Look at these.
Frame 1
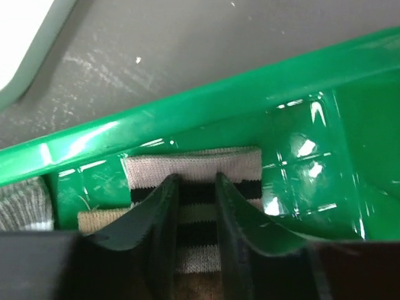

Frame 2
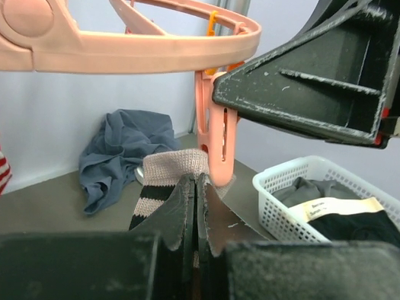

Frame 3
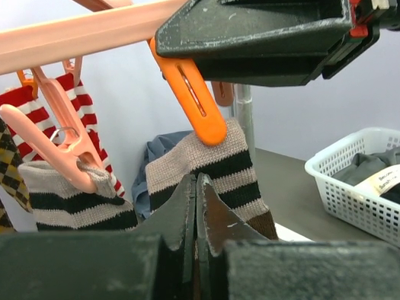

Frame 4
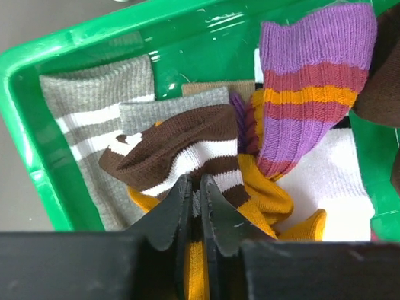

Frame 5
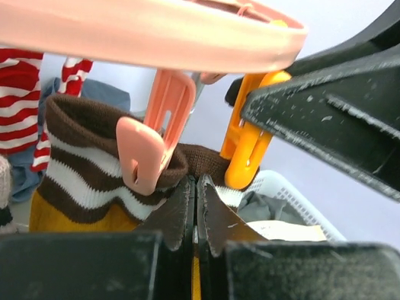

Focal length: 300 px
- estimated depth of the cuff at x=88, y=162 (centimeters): 13.8
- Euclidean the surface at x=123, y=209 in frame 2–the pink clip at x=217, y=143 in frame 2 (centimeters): 48.6
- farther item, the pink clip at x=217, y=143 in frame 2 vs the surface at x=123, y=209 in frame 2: surface at x=123, y=209 in frame 2
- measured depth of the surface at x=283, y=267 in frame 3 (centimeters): 3.2
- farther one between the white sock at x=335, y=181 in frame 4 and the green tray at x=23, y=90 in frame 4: white sock
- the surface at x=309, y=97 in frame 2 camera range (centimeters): 14.9
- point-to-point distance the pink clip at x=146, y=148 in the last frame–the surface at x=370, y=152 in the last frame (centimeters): 10.1
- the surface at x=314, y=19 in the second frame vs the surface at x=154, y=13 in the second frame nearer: surface at x=314, y=19 in the second frame
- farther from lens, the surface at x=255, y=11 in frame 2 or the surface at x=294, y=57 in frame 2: surface at x=255, y=11 in frame 2
